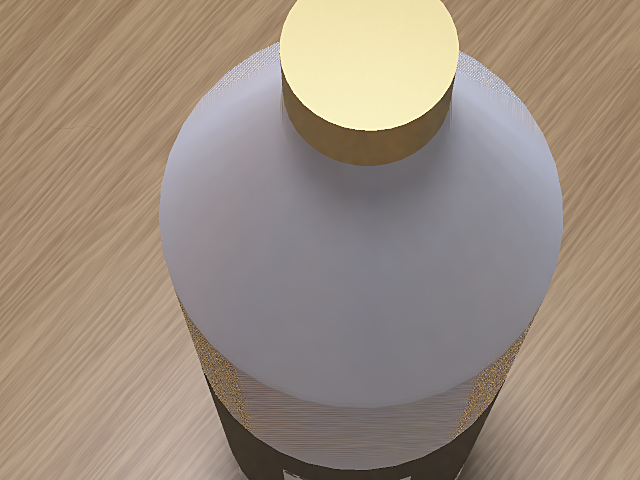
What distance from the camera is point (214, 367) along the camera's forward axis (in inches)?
13.41

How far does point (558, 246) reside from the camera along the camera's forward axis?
0.317m

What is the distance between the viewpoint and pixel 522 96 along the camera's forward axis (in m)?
0.583

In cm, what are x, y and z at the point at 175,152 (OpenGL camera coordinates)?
(-3.1, 1.9, -32.1)

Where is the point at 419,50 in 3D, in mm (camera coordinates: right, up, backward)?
(17, 32, -246)

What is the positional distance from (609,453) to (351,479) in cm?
17.3

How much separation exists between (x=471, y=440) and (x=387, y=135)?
0.651 ft

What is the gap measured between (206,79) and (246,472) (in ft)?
0.577

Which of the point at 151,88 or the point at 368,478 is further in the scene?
the point at 151,88

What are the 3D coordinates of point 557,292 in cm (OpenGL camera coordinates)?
(9.0, -2.0, -55.7)

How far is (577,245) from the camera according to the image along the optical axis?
563 millimetres

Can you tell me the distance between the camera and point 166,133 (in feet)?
1.899

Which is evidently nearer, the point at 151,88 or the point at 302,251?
the point at 302,251

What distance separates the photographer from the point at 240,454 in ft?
1.479

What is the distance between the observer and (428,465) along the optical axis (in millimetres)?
401

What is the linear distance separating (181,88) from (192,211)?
11.30 inches

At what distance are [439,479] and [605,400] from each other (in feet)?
0.395

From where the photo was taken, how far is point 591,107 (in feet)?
1.905

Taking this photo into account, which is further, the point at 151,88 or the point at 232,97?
the point at 151,88

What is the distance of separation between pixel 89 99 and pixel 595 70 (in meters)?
0.201

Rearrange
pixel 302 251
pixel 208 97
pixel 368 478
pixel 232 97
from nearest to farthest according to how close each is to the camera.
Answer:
1. pixel 302 251
2. pixel 232 97
3. pixel 208 97
4. pixel 368 478

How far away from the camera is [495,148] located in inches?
11.35

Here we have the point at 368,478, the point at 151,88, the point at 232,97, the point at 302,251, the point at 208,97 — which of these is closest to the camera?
the point at 302,251
